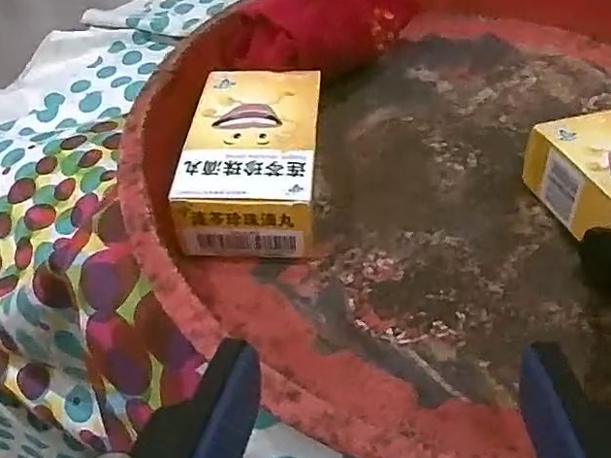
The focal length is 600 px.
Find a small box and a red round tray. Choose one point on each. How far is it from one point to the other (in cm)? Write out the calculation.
Small box: at (243, 172), depth ≈ 21.0 cm
Red round tray: at (389, 343), depth ≈ 19.7 cm
Offset across the image ≈ 7.8 cm
Depth offset = 21.0 - 19.7 = 1.3 cm
Distance = √(offset across the image² + depth offset²) = √(7.8² + 1.3²) = 7.9 cm
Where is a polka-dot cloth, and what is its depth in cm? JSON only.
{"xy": [17, 299], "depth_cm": 26.9}
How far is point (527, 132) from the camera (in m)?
0.287
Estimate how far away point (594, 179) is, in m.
0.212
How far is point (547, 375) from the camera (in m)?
0.102
